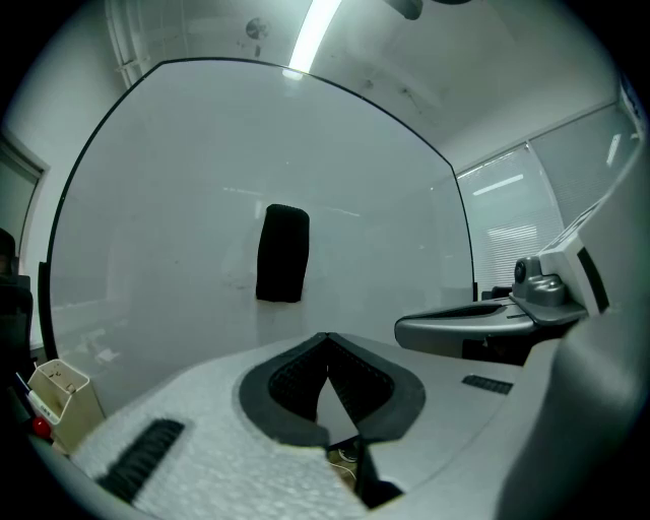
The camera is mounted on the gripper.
<question>From this vantage point, how far off is the surface at (366, 323)?</question>
<answer>23.2 centimeters</answer>
<question>Determine whether the surface at (445, 205) is positioned at a distance of less than 20 centimeters from the camera.</question>
<answer>No</answer>
<question>Report the depth value at the surface at (377, 127).</question>
<answer>31.6 centimeters</answer>
<question>Check whether the distance from the camera to the surface at (417, 163) is below 92 centimeters.</question>
<answer>Yes</answer>
<question>How far does the surface at (198, 295) lie from the point of view of this shot?</question>
<answer>14.3 centimeters</answer>
<question>Camera distance of the surface at (436, 271)?</question>
<answer>33.8 centimeters</answer>
<question>How far is the surface at (347, 231) from me, looking through this camera?</question>
<answer>23.6 centimeters</answer>
<question>Find the real distance, not the image one, between the surface at (198, 295) and the surface at (366, 323).</question>
<answer>23.6 centimeters</answer>
